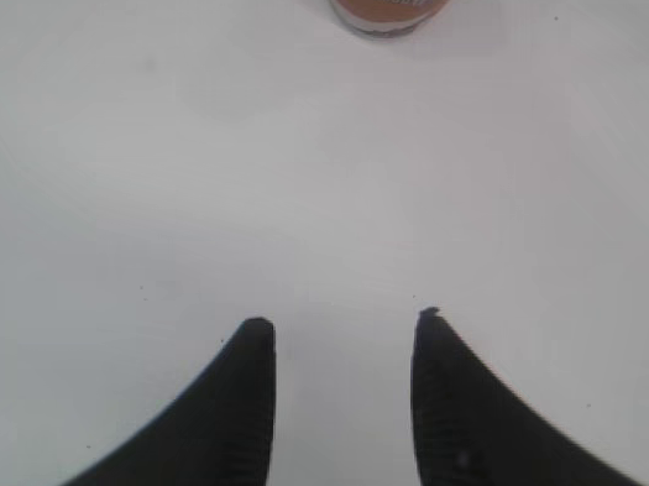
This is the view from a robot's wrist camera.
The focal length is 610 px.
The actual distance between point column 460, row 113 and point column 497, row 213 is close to 51 mm.
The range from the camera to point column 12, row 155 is 253 mm.
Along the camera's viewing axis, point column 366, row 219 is 277 mm out.
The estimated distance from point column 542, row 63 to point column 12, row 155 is 241 mm.
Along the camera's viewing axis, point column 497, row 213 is 287 mm out.
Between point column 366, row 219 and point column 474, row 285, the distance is 60 mm.
